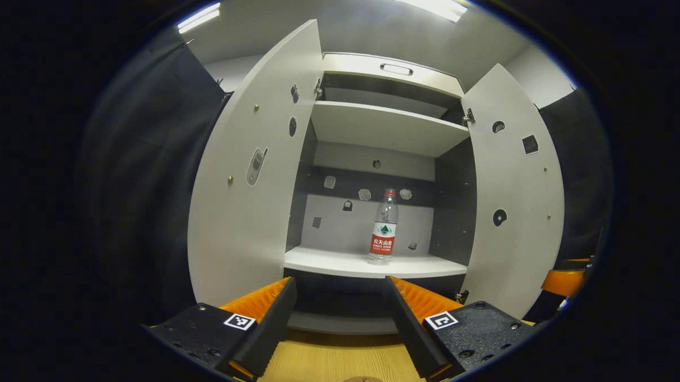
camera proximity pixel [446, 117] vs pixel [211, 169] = Pixel [211, 169]
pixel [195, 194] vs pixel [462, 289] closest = Pixel [195, 194]
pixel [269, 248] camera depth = 26.1 centimetres
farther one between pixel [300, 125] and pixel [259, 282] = Pixel [300, 125]
